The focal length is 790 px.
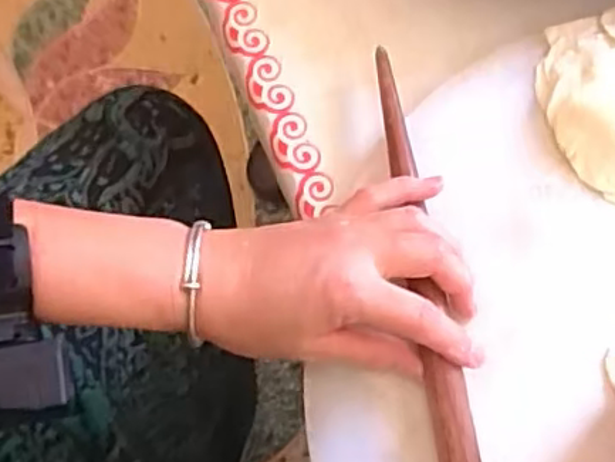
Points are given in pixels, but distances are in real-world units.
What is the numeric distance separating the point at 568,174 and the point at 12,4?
3.347ft

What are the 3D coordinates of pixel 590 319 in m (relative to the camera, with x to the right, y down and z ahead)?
(0.157, 0.049, 0.427)

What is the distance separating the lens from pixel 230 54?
0.51m

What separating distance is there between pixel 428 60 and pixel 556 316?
17.6cm

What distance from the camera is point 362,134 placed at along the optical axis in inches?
18.91

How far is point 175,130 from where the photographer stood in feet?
2.07

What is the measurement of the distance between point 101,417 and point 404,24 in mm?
310

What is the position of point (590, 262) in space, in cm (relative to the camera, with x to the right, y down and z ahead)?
(16.1, 1.8, 43.7)

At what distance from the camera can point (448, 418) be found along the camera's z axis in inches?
15.45

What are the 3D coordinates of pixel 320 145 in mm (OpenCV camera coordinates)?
(9, -52, 482)

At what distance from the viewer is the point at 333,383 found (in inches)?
16.40

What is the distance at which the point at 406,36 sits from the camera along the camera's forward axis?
0.50 meters

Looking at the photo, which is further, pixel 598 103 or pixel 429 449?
pixel 598 103

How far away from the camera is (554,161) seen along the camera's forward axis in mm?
452

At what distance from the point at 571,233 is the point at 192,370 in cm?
27.4

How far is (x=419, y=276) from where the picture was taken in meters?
0.40

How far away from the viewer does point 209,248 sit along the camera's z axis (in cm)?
40.4

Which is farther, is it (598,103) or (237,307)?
(598,103)

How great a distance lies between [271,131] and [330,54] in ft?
0.21

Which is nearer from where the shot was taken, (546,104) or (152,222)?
(152,222)

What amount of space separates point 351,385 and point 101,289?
13.5 centimetres
